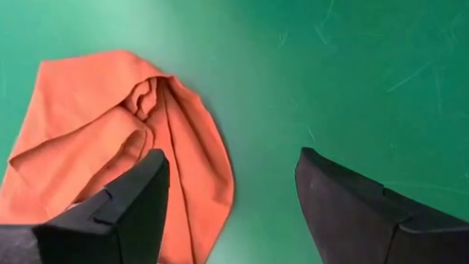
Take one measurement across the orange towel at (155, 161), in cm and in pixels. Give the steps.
Physical size: about 18.0 cm
Endpoints: (22, 128), (233, 180)
Size in pixels = sqrt((233 - 22)^2 + (180 - 128)^2) = 217 px
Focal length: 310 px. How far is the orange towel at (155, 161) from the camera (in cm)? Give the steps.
Distance from the camera = focal length * physical size / size in pixels = 310 * 18.0 / 217 = 25.7 cm
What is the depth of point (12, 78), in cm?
29.9
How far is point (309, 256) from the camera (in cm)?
22.5
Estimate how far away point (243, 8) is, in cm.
28.0
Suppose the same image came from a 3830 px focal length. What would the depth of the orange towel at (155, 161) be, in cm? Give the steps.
Distance from the camera = focal length * physical size / size in pixels = 3830 * 18.0 / 217 = 317.7 cm
